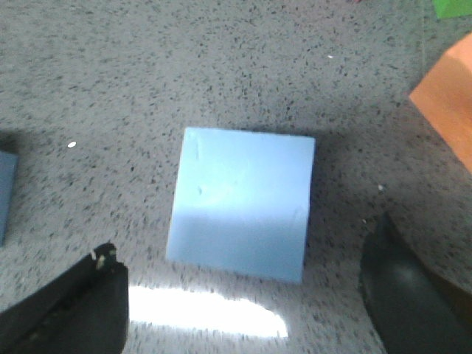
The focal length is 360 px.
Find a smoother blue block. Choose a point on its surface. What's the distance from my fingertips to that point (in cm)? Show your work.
Where the fingertips would meet: at (242, 268), depth: about 11.7 cm
Smoother blue block: at (241, 200), depth: about 15.8 cm
Forward = object depth - fingertip depth = 15.8 - 11.7 = 4.1 cm
Right of the fingertips: about 0.0 cm
Down from the fingertips: about -1.8 cm
Straight-line distance = sqrt(forward^2 + right^2 + down^2) = sqrt(4.1^2 + 0.0^2 + (-1.8)^2) = 4.5 cm
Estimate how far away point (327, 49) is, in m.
0.224
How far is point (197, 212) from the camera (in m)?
0.160
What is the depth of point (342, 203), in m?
0.207
